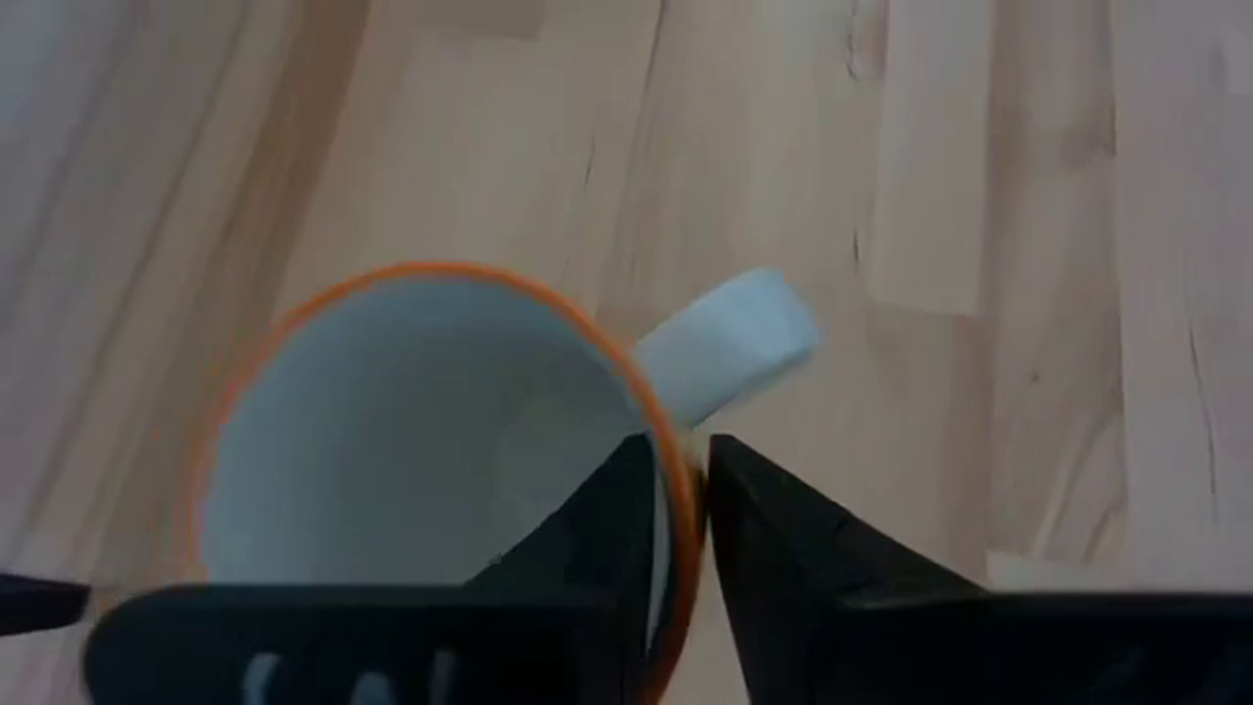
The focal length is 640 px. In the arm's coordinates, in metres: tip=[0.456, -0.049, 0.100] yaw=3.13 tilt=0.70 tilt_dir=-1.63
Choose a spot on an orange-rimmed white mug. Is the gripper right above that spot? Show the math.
Orange-rimmed white mug: pixel (437, 398)
Where the gripper would land: (652, 524)
Gap right in the picture: about -0.047 m
Gap up in the picture: about 0.015 m
Picture right, in the arm's axes = (cos(yaw), sin(yaw)) = (cos(3.13), sin(3.13)) = (-1.000, 0.012)
Picture up, in the arm's axes = (-sin(yaw), cos(yaw)) = (-0.012, -1.000)
Move = gap right * picture right + gap up * picture up = -0.047 * (-1.000, 0.012) + 0.015 * (-0.012, -1.000) = (0.047, -0.016) m
Goal = tip + move = (0.456, -0.049) + (0.047, -0.016) = (0.503, -0.065) m
Distance to move = sqrt(0.047^2 + (-0.016)^2) = 0.050 m
Lined up (within 0.02 m)? 0.050 >= 0.02, so no
